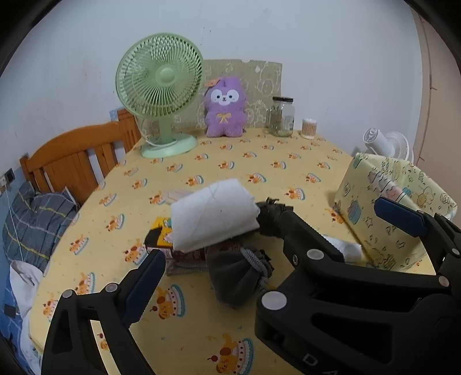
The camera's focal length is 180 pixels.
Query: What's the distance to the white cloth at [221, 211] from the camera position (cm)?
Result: 17
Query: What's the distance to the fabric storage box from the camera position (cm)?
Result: 17
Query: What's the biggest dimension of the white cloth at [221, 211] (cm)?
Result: 9
